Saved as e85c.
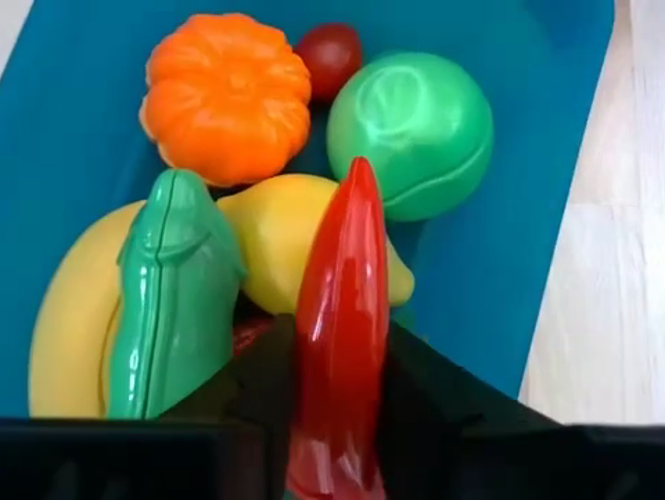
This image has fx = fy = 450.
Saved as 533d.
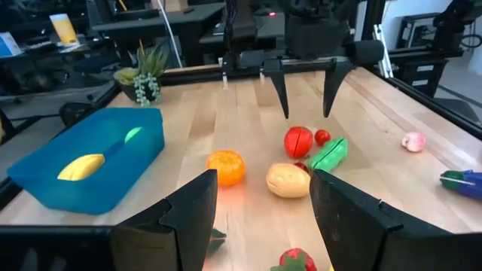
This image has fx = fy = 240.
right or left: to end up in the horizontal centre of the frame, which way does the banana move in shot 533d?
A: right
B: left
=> A
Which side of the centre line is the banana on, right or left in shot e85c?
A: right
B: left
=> B
